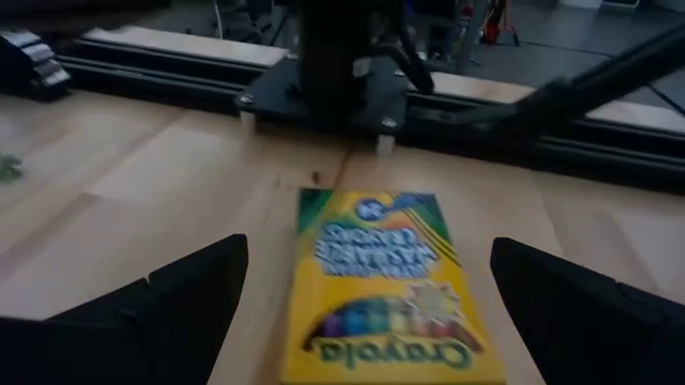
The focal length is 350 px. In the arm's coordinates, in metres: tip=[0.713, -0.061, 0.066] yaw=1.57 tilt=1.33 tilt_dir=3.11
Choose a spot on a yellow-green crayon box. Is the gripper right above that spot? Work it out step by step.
Yellow-green crayon box: pixel (380, 289)
Spot straight below the gripper: (365, 313)
Gap right in the image ≈ 0.006 m
Gap up in the image ≈ 0.011 m
Image right, in the arm's axes = (cos(yaw), sin(yaw)) = (cos(1.57), sin(1.57)) = (0.001, 1.000)
Image up, in the arm's axes = (-sin(yaw), cos(yaw)) = (-1.000, 0.001)
Move = gap right · image right + gap up · image up = 0.006 · (0.001, 1.000) + 0.011 · (-1.000, 0.001) = (-0.011, 0.006) m
New position = tip + move = (0.713, -0.061) + (-0.011, 0.006) = (0.702, -0.055) m
Distance to move = √((-0.011)² + 0.006²) = 0.013 m
Lined up (within 0.02 m)? 0.013 < 0.02, so yes
